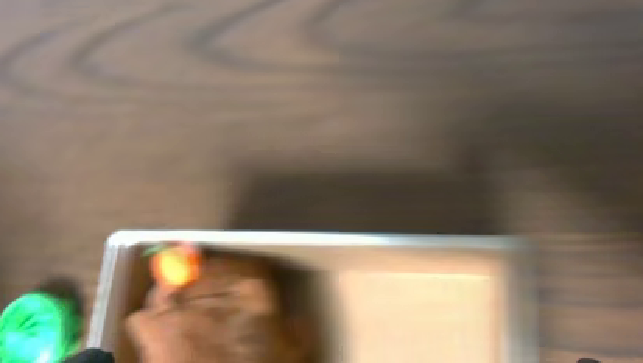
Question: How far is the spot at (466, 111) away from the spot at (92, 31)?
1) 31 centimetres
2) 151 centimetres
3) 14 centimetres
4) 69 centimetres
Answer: 1

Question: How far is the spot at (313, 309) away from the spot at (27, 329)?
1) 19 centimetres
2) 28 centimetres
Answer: 1

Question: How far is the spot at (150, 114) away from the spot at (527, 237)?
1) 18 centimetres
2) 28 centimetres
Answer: 2

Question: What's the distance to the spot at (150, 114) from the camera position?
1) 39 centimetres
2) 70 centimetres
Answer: 1

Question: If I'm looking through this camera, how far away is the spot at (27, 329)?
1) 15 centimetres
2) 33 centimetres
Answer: 2

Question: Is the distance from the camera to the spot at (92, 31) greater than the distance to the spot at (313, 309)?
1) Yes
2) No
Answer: 1

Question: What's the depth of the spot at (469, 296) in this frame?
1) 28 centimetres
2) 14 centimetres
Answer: 1

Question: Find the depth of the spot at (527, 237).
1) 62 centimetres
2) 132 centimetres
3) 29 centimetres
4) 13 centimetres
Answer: 3

